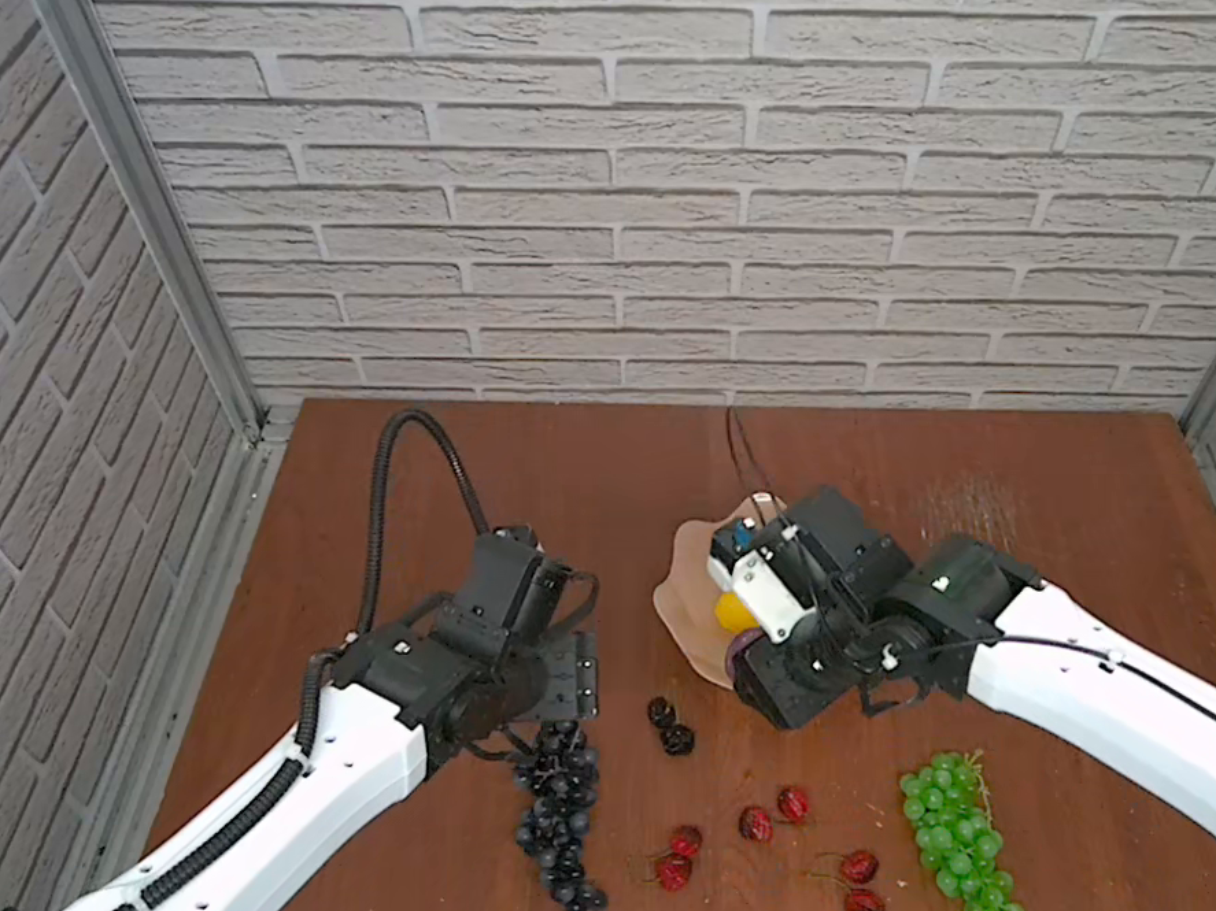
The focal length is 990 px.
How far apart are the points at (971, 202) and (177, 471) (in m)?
0.923
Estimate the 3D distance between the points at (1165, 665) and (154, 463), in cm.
98.8
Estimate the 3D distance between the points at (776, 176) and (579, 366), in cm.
34.1
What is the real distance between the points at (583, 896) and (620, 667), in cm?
25.9
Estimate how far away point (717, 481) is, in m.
1.188
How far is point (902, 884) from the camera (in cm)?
87.9
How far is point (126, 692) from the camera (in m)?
1.017
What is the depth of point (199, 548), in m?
1.157
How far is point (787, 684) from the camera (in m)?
0.702
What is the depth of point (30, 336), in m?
0.845
